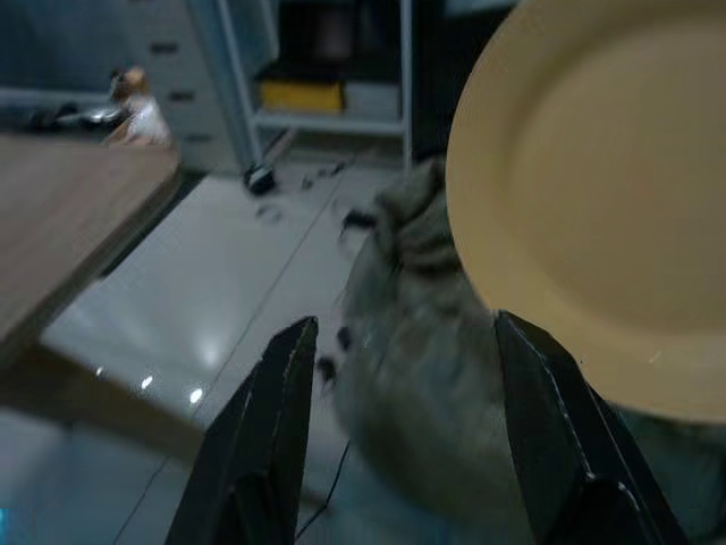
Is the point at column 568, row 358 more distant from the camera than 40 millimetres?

Yes

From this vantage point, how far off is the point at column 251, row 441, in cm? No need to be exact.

The point at column 251, row 441 sits about 7 centimetres away.

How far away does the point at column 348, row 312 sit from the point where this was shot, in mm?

Its depth is about 685 millimetres.

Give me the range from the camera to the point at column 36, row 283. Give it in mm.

Depth: 323 millimetres.

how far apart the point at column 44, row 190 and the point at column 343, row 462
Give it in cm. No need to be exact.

Estimated: 72 centimetres.

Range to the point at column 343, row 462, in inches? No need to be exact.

About 36 inches from the camera.

